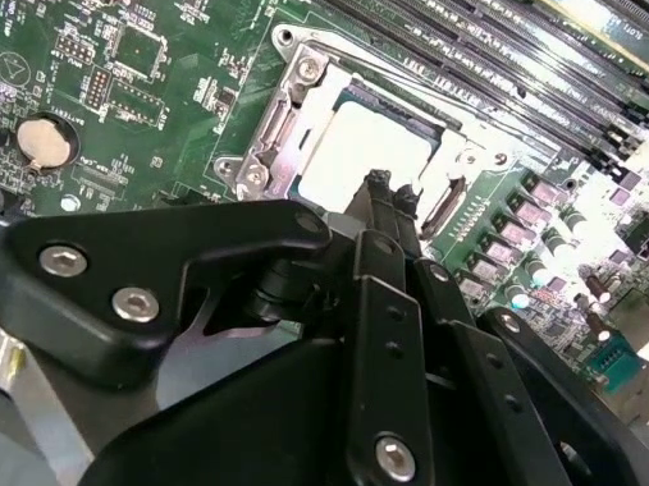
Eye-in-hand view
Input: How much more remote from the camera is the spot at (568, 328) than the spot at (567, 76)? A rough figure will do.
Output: 6cm
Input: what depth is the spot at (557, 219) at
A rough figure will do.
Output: 21cm
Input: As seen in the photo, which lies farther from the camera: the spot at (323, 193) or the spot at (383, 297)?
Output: the spot at (323, 193)
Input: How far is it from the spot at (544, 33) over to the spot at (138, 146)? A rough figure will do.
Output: 16cm
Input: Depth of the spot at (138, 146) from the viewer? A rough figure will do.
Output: 20cm
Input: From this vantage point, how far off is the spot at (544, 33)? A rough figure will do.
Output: 17cm
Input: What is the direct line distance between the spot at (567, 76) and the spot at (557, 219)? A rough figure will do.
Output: 6cm
